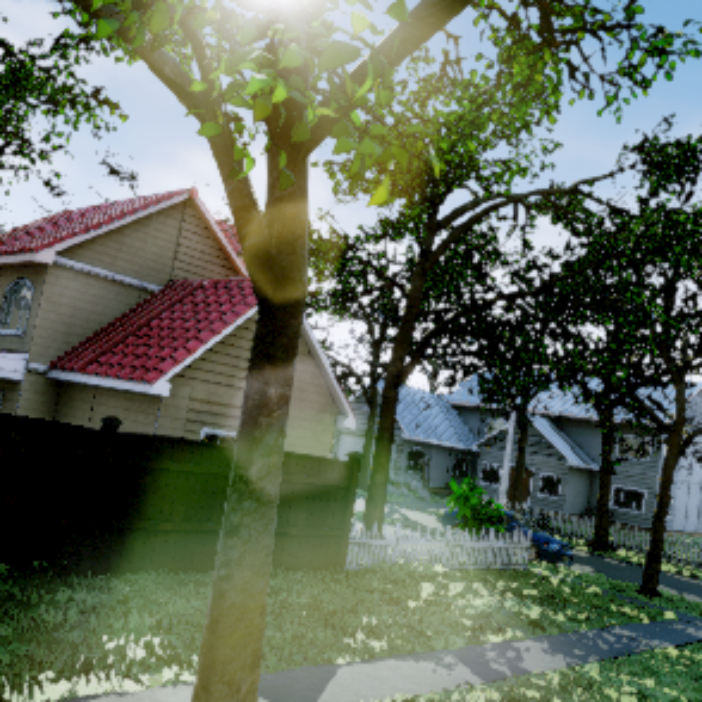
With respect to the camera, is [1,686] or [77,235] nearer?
[1,686]

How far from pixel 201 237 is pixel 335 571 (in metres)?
12.3

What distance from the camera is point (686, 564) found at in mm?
33698

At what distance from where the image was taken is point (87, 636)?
917 cm

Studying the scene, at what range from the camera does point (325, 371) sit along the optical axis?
21144 millimetres

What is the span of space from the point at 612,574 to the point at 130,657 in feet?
70.6

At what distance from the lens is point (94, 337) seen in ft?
69.3

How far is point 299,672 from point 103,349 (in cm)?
1234

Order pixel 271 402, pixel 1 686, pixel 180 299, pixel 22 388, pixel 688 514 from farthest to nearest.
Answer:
pixel 688 514 > pixel 180 299 > pixel 22 388 > pixel 1 686 > pixel 271 402

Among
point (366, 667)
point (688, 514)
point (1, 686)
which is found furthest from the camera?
point (688, 514)

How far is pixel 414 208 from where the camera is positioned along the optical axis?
16008 millimetres

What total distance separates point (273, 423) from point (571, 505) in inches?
1699

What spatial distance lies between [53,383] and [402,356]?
9.64 metres

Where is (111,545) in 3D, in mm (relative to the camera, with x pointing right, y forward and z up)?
(-3980, 12312, -3174)

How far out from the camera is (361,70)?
19.4 ft

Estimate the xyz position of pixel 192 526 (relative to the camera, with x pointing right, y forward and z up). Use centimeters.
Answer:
(-288, 1346, -310)

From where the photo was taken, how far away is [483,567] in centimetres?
2054

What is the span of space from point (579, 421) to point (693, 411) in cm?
691

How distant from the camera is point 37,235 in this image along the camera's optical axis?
22847 millimetres

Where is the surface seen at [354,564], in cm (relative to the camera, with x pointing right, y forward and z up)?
(-2, 1679, -462)

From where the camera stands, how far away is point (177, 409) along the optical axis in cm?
1781

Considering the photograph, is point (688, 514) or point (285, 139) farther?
point (688, 514)

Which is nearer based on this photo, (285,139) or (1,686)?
(285,139)
